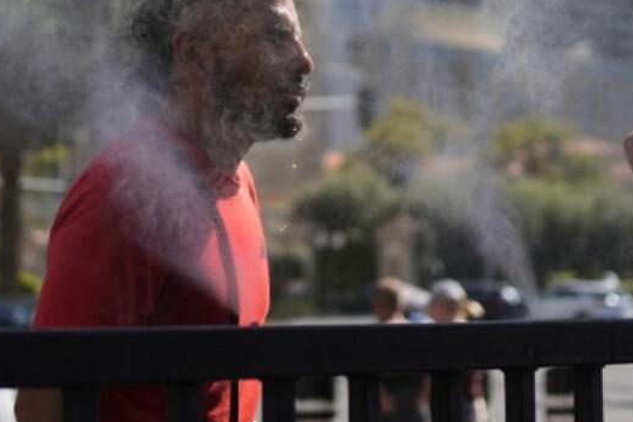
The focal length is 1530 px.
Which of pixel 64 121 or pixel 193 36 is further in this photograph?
pixel 64 121

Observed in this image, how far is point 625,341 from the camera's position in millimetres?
2047

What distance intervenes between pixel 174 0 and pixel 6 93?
2149cm

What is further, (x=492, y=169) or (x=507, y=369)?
(x=492, y=169)

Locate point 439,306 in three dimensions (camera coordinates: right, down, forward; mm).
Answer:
(725, 564, 9204)

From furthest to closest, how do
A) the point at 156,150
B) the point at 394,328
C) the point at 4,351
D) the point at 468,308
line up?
1. the point at 468,308
2. the point at 156,150
3. the point at 394,328
4. the point at 4,351

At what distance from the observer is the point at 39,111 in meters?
21.2

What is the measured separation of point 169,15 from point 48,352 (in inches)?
37.7

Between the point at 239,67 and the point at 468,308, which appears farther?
the point at 468,308

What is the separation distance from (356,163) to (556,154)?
6.37 meters

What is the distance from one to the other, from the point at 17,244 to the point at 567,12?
1269 inches

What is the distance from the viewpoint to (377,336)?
1788 millimetres

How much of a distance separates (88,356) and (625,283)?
1861 inches

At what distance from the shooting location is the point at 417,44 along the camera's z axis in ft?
59.5

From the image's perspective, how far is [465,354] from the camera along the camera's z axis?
1878 millimetres

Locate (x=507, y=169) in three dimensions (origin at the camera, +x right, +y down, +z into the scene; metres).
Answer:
(5.87, -1.27, 47.51)

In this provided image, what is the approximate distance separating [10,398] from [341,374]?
782cm

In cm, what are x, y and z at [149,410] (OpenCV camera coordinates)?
(-24, 28, 218)

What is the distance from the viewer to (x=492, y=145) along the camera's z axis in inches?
1650

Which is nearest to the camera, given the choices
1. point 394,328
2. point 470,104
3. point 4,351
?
point 4,351

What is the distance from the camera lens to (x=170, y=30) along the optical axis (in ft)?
7.81

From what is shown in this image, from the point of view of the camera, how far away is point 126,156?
7.34ft

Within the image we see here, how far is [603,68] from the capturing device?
795 cm
